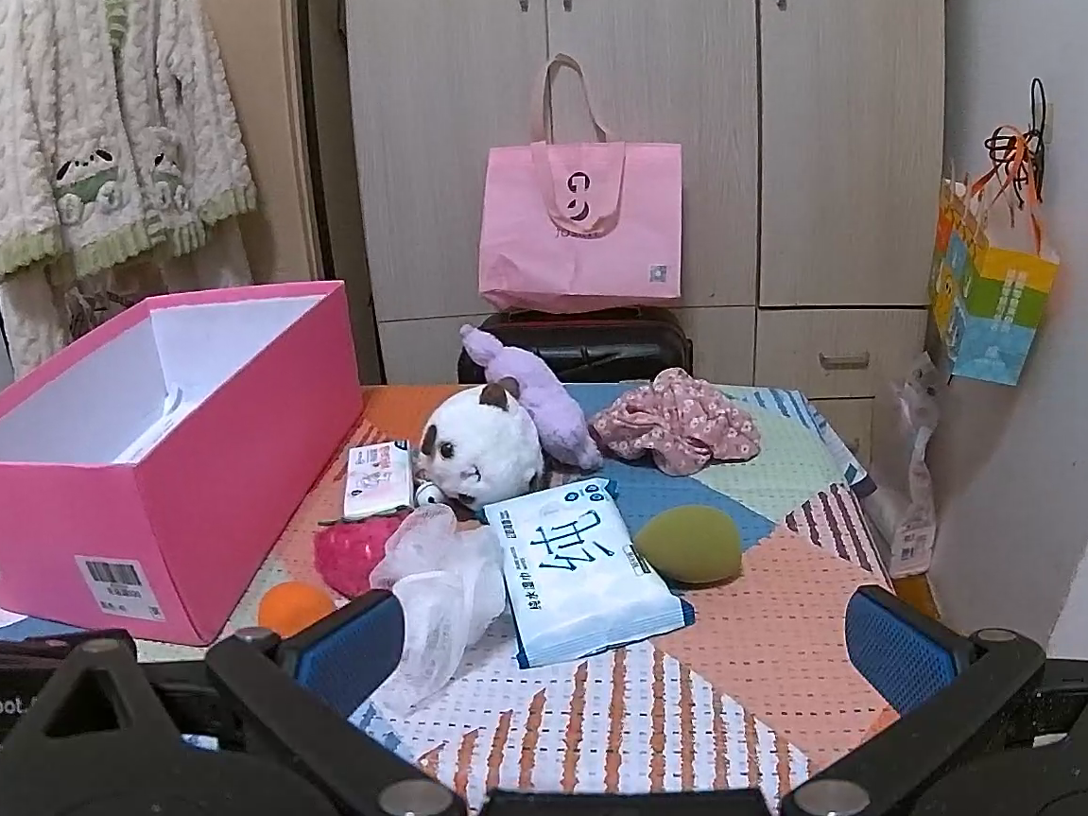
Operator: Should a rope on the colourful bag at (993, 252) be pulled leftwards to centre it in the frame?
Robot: Yes.
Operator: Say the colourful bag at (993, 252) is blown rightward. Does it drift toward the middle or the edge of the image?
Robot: The edge.
